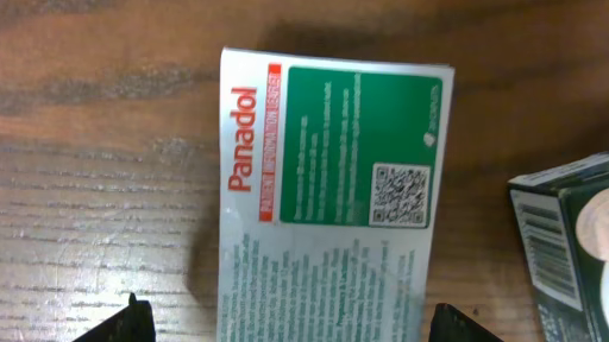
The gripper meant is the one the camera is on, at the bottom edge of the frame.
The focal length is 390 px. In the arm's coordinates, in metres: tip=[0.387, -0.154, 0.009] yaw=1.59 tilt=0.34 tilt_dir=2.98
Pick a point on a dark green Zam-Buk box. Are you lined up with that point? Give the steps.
Dark green Zam-Buk box: pixel (595, 213)
Going straight down, the gripper lands at: (290, 334)
Gap right in the image ≈ 0.071 m
Gap up in the image ≈ 0.031 m
Image right, in the arm's axes = (cos(yaw), sin(yaw)) = (cos(1.59), sin(1.59)) = (-0.019, 1.000)
Image up, in the arm's axes = (-sin(yaw), cos(yaw)) = (-1.000, -0.019)
Move = gap right × image right + gap up × image up = 0.071 × (-0.019, 1.000) + 0.031 × (-1.000, -0.019) = (-0.032, 0.070) m
New position = tip + move = (0.387, -0.154) + (-0.032, 0.070) = (0.355, -0.084) m
Length of the move = √((-0.032)² + 0.070²) = 0.077 m
Lined up (within 0.02 m)? 0.077 ≥ 0.02, so no
